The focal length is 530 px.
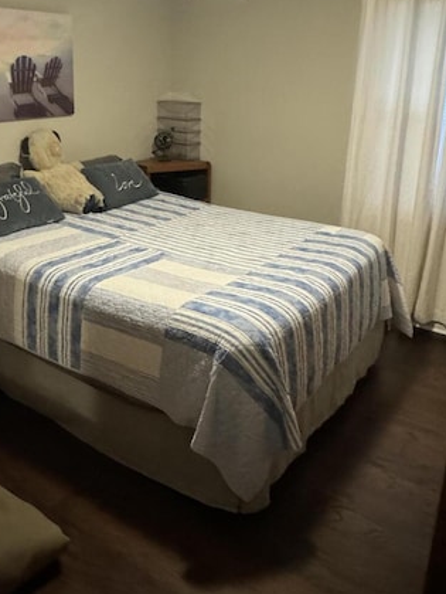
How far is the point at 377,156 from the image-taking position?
3427 mm

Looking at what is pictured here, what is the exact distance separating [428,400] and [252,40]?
8.88ft

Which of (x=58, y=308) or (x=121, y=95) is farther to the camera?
(x=121, y=95)

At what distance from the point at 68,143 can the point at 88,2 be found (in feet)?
3.16

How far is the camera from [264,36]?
3.67 meters

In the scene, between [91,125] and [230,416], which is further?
[91,125]

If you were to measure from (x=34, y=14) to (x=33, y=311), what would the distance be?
1.95 metres

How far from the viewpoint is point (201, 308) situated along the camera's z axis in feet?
6.66

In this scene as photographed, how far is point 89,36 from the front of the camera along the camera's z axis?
351 cm

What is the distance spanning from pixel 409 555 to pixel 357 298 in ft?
3.40

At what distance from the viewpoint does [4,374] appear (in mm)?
2663

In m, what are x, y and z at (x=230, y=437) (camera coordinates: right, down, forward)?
(0.02, 0.46, 1.89)

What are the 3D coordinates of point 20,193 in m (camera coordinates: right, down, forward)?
(-1.12, -0.59, 2.92)

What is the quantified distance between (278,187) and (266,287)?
78.5 inches

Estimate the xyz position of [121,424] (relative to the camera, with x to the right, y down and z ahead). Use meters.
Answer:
(-0.41, 0.50, 2.26)

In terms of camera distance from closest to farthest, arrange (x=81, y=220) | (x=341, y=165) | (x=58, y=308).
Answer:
(x=58, y=308), (x=81, y=220), (x=341, y=165)

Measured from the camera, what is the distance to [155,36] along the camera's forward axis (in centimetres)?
397

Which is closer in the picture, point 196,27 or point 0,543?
point 0,543

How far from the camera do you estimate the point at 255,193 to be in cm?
418

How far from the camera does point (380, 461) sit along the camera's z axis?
95.4 inches

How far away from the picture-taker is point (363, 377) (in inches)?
118

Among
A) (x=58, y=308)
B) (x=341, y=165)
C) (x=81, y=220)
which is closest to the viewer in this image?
(x=58, y=308)

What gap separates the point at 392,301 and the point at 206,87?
2289mm
